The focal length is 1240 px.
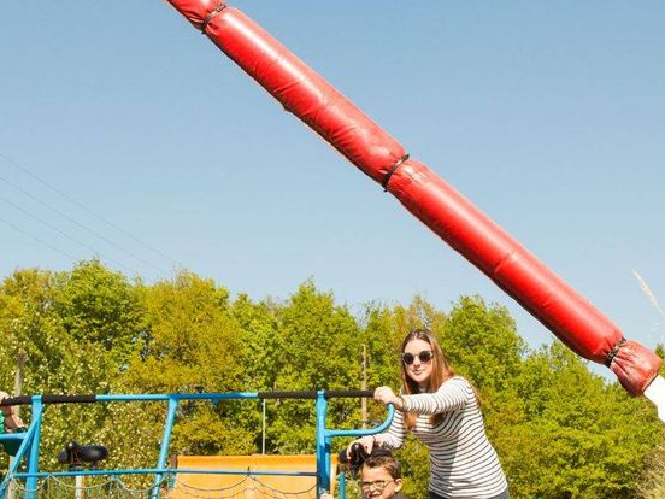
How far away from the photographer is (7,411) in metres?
6.86

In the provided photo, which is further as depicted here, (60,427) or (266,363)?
(266,363)

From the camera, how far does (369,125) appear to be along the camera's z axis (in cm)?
537

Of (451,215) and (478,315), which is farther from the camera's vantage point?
(478,315)

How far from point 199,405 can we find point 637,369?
43737 mm

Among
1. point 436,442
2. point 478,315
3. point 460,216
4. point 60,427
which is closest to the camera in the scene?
point 460,216

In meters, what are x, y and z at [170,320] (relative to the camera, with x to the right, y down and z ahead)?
(-7.18, 3.12, 55.53)

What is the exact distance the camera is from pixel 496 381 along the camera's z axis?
4781cm

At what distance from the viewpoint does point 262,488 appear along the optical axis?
255 inches

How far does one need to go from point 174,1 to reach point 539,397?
4720cm

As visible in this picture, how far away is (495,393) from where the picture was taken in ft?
150

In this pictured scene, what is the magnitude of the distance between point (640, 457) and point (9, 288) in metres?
33.6

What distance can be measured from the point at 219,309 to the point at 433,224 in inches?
2084

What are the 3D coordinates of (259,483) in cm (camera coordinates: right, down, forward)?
(-37, 119, 639)

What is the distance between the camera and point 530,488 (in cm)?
4724

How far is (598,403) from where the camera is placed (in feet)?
175

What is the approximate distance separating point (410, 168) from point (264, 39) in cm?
96

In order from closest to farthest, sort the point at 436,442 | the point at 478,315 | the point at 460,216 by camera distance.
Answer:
the point at 460,216
the point at 436,442
the point at 478,315

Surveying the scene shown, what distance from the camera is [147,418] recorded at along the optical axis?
26969mm

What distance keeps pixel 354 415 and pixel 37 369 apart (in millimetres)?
20258

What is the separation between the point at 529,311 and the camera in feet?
16.9

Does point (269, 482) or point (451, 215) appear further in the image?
point (269, 482)

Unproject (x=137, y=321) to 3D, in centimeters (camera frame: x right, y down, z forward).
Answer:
(-918, 338, 5914)
